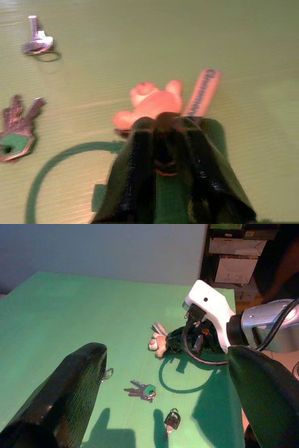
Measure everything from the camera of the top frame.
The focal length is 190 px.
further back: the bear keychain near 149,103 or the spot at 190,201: bear keychain near 149,103
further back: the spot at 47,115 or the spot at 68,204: spot at 47,115
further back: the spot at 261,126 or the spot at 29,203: spot at 261,126
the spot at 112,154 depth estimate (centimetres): 12.2
